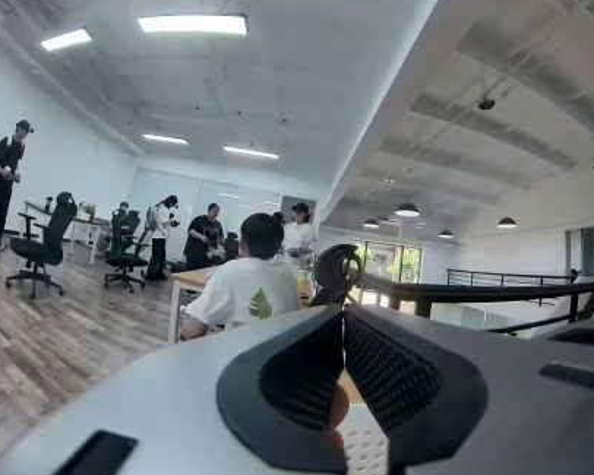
Depth estimate for the spot at pixel (151, 199), please. Reply in plain English.
Answer: The camera depth at the spot at pixel (151, 199) is 5.36 meters.
From this vantage point, how far off is the spot at pixel (312, 133)? Reply in plain English.
Answer: Judging by eye, the spot at pixel (312, 133) is 4.56 meters from the camera.
Can you tell how far the spot at pixel (256, 110) is from the camera? Reply in plain English.
Answer: Judging by eye, the spot at pixel (256, 110) is 4.11 meters from the camera.
Depth reading at the spot at pixel (483, 257)? Reply in plain English.
Answer: The spot at pixel (483, 257) lies at roughly 5.46 meters from the camera.
Between the spot at pixel (316, 70) and the spot at pixel (427, 132), which is nearer the lens? Reply in plain English.
Answer: Of the spot at pixel (427, 132) and the spot at pixel (316, 70), the shallower in depth is the spot at pixel (316, 70).
How far is the spot at pixel (427, 132) to the spot at pixel (256, 110)? Reply in plain English.
Answer: The distance separating the spot at pixel (427, 132) and the spot at pixel (256, 110) is roughly 3.57 meters.
How far away from the viewer does the spot at pixel (294, 57) sit? Reply in plain English.
Answer: The distance between the lens and the spot at pixel (294, 57) is 2.53 meters.
